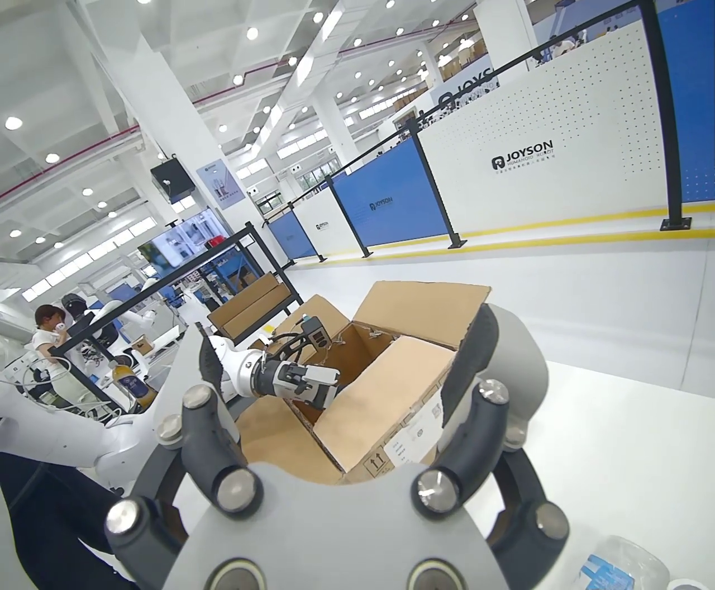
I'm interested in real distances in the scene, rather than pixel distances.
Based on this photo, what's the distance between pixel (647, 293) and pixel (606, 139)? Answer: 0.91 m
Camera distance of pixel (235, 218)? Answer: 4.17 m
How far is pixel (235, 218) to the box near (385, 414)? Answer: 4.45 m
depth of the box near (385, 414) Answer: 0.37 m
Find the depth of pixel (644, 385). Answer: 0.37 m
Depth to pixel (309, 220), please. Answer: 3.87 m
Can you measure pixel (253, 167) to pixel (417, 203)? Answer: 3.99 m
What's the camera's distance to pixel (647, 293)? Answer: 1.16 m
